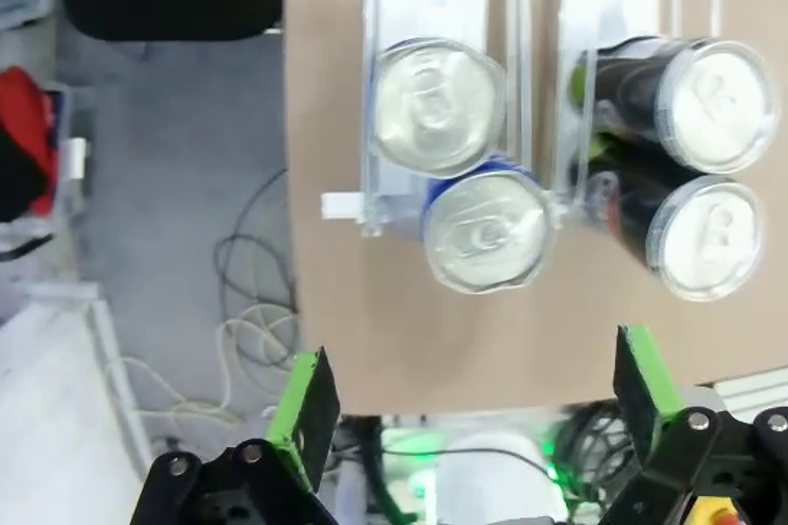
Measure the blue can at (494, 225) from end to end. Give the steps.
Physical size ≈ 5.1 cm
Opposite edges: (423, 243), (550, 211)
Apparent size = √((550 - 423)² + (243 - 211)²) = 131 px
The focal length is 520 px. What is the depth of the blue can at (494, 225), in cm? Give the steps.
Depth = focal length × physical size / apparent size = 520 × 5.1 / 131 = 20.2 cm
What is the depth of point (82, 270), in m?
1.259
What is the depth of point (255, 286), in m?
1.316
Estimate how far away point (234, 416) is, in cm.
141.0
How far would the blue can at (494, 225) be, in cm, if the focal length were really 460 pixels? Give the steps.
Depth = focal length × physical size / apparent size = 460 × 5.1 / 131 = 17.9 cm
